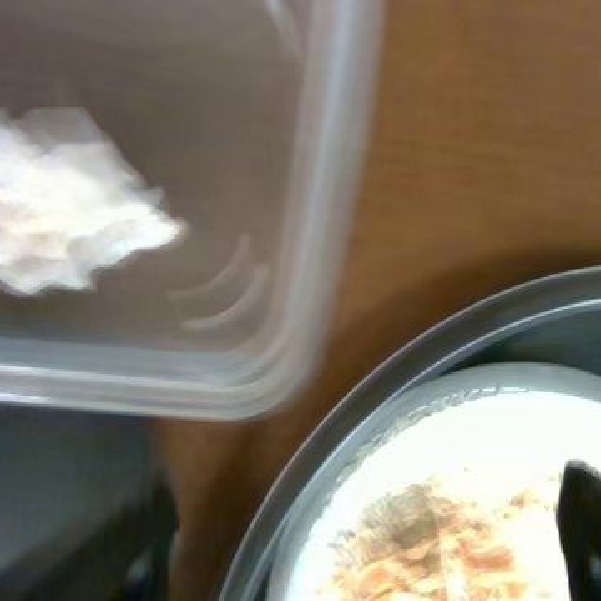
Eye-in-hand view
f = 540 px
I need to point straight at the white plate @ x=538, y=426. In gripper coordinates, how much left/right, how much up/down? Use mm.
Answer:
Right 65 millimetres and down 65 millimetres
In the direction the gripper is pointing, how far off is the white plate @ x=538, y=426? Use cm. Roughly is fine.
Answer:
10 centimetres
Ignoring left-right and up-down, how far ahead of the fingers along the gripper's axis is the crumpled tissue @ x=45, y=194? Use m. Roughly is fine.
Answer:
0.13 metres
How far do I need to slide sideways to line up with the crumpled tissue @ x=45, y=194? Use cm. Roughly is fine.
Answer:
Left 12 centimetres
